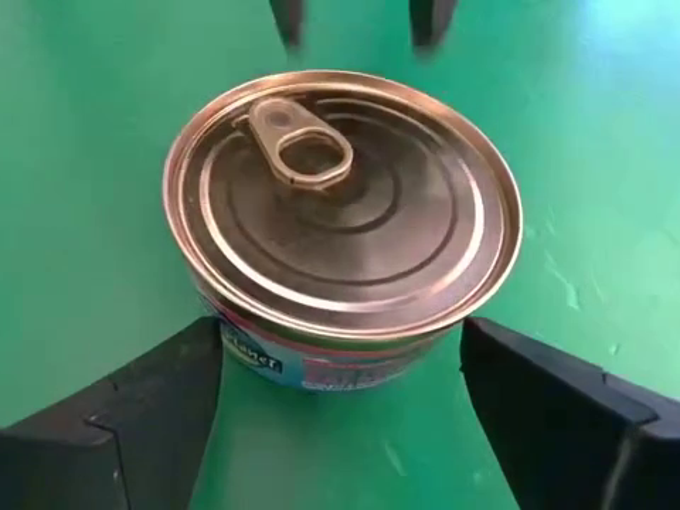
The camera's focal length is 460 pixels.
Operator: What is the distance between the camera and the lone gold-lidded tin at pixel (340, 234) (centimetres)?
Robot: ~9.9 centimetres
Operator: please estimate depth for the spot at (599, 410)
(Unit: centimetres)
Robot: ~6.6 centimetres
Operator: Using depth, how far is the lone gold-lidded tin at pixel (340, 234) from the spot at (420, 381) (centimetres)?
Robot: ~5.4 centimetres
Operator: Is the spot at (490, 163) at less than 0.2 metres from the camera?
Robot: yep
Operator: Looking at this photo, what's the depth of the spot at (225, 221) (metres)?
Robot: ~0.097 metres
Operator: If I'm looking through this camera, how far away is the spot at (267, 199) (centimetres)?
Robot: ~10.2 centimetres
